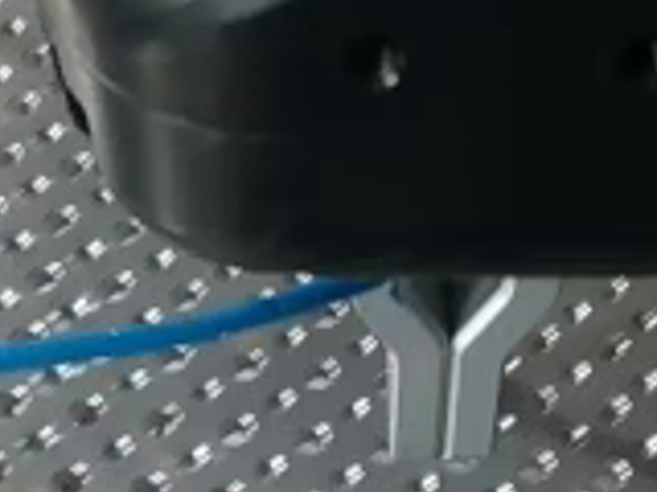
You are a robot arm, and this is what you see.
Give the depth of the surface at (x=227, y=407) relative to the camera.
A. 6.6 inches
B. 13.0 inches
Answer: B
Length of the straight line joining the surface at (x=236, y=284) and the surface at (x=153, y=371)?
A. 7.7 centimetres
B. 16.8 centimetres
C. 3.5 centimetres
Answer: C
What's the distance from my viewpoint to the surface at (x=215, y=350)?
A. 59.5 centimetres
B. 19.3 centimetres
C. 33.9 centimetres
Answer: C
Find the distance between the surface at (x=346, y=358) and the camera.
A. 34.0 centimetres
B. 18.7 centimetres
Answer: A
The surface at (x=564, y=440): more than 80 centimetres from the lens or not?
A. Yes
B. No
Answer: B
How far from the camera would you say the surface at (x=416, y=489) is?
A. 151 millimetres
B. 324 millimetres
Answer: B
